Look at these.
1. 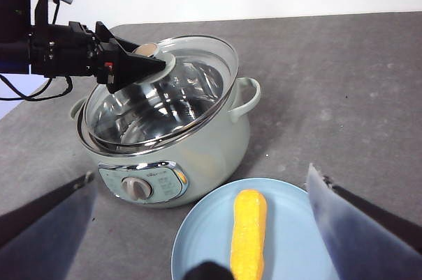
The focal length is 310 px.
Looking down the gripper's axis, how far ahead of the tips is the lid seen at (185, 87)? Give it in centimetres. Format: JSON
{"estimate_cm": 42.5}
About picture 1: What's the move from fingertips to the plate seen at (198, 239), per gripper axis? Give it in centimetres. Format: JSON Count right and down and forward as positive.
{"right_cm": -0.6, "down_cm": 22.1, "forward_cm": 21.0}
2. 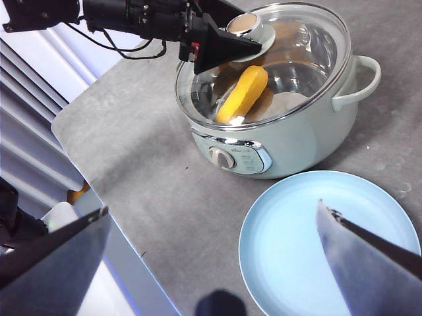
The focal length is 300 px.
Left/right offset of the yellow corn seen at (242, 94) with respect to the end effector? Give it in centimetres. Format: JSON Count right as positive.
{"right_cm": 4.1}
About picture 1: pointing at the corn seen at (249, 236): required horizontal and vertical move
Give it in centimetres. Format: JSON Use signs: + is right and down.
{"right_cm": 5.2, "down_cm": 18.3}
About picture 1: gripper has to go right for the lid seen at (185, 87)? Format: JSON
{"estimate": false}
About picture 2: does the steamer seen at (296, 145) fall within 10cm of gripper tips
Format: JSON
{"estimate": false}
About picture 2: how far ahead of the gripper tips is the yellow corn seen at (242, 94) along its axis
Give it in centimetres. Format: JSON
{"estimate_cm": 34.8}
